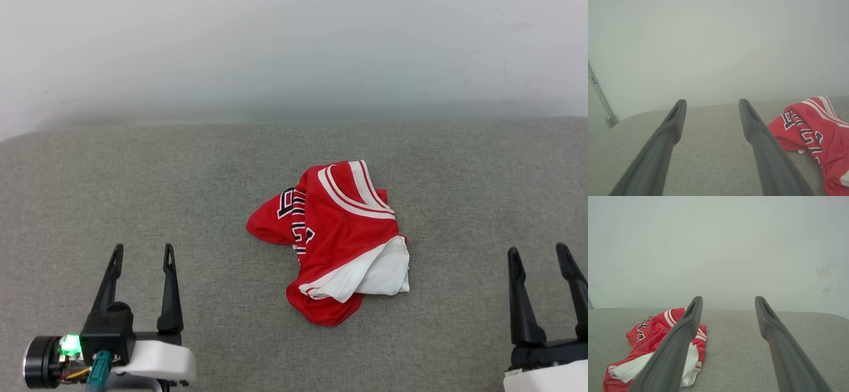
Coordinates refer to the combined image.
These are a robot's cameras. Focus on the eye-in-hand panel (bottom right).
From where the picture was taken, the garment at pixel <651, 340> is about 278 mm away.
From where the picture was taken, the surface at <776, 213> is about 519 mm away.
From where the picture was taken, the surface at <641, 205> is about 618 mm away.
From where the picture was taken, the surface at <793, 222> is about 516 mm away.
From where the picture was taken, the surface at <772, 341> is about 74 mm away.
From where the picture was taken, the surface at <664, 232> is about 641 mm away.
